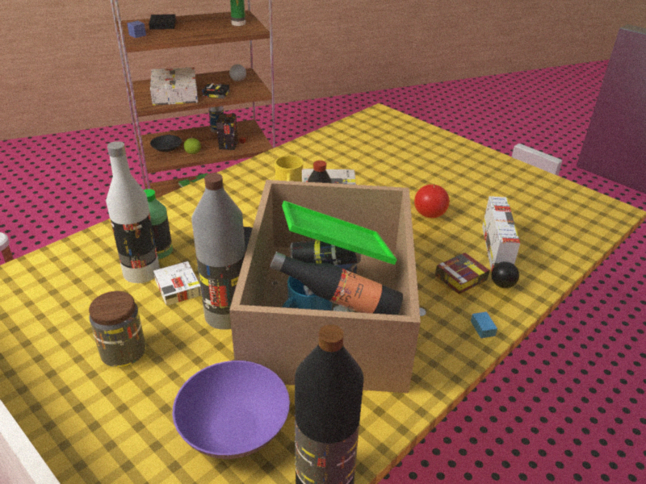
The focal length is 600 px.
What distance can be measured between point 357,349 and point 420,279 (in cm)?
35.0

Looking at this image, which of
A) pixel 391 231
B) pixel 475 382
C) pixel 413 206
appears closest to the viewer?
pixel 475 382

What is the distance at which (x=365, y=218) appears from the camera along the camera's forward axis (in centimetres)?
129.8

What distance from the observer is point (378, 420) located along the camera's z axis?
1.00 meters

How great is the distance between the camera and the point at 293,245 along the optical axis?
3.867 ft

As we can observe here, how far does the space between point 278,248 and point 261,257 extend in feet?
0.61

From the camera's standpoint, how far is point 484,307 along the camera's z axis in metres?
1.22

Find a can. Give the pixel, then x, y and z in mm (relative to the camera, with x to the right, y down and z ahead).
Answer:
[322, 253], at (-1, 23, 1161)

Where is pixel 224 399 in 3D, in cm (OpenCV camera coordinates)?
(-16.6, 26.4, 101.1)

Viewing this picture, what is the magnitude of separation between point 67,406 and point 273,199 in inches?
22.04

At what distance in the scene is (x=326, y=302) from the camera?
3.746ft

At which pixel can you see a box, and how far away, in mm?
(462, 273), 1262 mm

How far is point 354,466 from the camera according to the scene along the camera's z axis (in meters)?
0.86

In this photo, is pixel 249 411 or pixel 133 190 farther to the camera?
pixel 133 190

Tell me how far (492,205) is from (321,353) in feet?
2.54

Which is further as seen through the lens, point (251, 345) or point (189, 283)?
point (189, 283)

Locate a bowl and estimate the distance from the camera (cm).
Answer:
(231, 409), 100.2 cm

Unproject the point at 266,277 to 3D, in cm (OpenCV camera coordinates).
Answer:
(-11.9, 7.6, 127.5)

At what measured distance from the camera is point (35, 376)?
105.4 cm

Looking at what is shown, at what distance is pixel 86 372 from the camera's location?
3.489 ft
